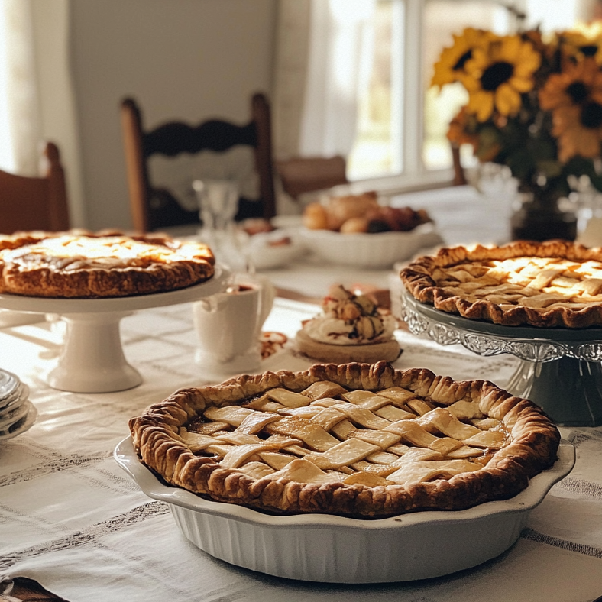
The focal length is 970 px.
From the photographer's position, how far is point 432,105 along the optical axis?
15.9 feet

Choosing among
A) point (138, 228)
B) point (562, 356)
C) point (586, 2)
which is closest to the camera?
point (562, 356)

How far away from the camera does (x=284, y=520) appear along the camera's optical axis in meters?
0.67

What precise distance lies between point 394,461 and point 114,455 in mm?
223

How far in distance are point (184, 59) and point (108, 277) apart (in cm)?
257

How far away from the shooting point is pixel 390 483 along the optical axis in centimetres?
74

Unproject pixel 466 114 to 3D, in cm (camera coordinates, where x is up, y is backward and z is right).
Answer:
(35, -182, 31)

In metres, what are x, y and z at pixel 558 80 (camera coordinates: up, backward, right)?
(0.40, -1.76, 0.47)

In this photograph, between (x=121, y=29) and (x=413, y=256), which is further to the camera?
(x=121, y=29)

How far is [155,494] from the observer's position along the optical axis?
71 centimetres

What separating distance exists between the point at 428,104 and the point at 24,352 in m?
3.76

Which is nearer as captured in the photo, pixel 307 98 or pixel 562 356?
pixel 562 356

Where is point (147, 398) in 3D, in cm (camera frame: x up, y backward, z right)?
(-12, -117, -19)

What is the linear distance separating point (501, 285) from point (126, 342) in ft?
1.91

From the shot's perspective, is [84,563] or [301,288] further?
[301,288]

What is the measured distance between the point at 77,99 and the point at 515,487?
9.32 ft

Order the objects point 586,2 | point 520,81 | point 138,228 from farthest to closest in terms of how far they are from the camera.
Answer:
point 586,2 > point 138,228 > point 520,81

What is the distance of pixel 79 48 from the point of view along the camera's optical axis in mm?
3247

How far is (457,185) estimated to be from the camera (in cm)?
358

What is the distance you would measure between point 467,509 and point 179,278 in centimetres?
59

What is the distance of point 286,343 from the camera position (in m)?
1.38

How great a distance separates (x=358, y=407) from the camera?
89 centimetres

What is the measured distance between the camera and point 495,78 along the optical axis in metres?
1.77
